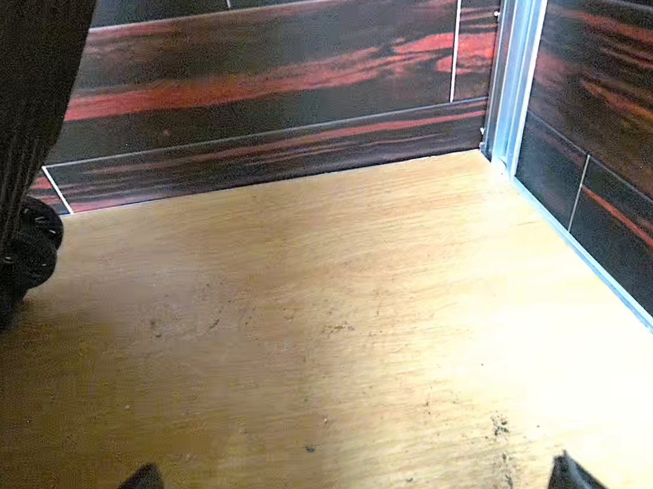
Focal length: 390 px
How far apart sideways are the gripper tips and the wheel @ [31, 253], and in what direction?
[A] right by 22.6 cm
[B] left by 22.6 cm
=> B
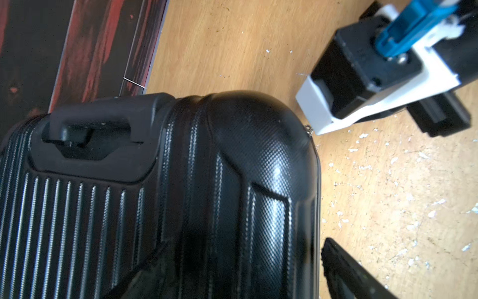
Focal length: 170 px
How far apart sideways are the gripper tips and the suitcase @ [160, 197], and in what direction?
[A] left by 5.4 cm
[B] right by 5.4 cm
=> A
